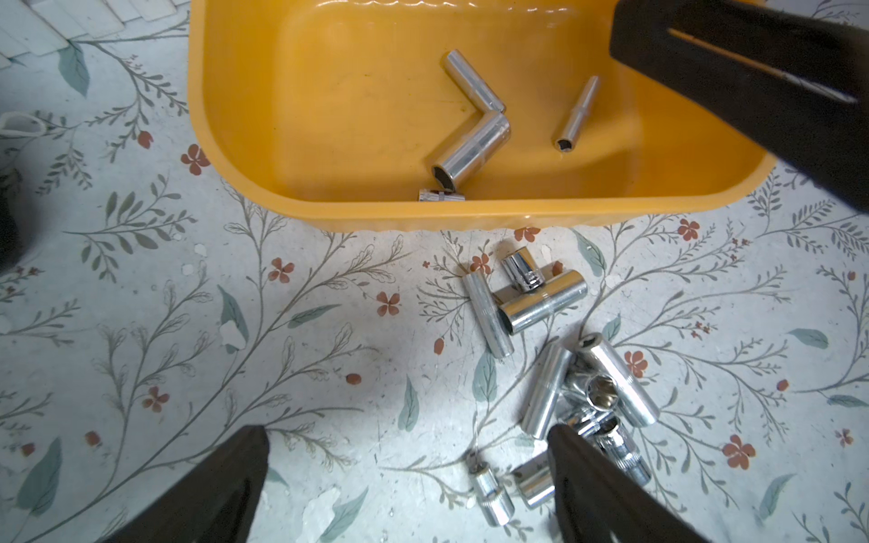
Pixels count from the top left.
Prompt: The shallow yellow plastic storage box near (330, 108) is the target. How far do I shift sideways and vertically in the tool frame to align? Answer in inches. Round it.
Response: 2 in to the left / 3 in up

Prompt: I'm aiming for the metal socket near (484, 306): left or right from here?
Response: right

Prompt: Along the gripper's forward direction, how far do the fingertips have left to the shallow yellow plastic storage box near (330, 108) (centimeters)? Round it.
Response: 14 cm

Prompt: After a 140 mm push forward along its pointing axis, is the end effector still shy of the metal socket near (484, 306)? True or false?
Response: false

